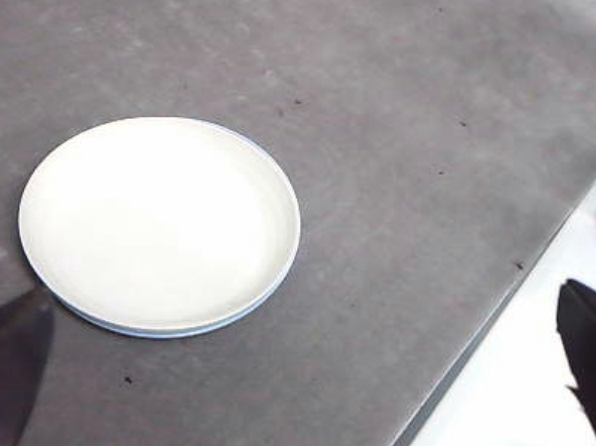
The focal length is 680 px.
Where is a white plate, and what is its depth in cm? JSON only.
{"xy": [158, 223], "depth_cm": 53.5}
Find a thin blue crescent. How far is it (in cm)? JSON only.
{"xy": [267, 295], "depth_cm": 50.6}
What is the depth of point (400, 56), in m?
0.732
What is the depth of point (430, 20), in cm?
78.4
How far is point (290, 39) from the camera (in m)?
0.718
